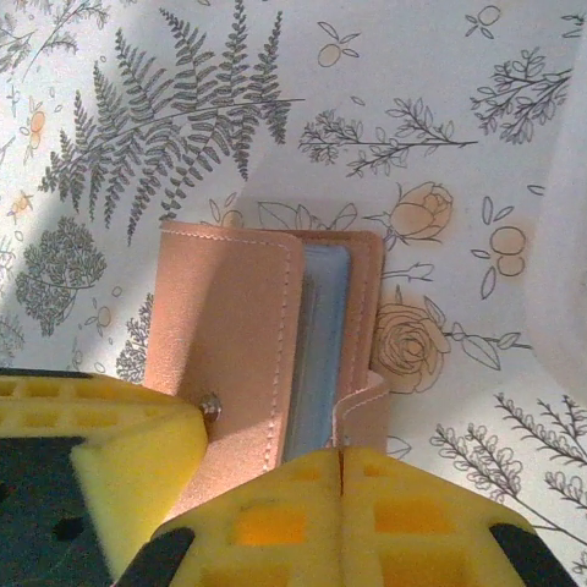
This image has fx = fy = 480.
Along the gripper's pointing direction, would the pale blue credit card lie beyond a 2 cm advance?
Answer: yes
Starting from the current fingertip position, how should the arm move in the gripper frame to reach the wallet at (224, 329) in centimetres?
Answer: That's 3.2 cm left, 0.5 cm up and 4.9 cm forward.
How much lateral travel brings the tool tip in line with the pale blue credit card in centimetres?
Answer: Around 0.3 cm left.
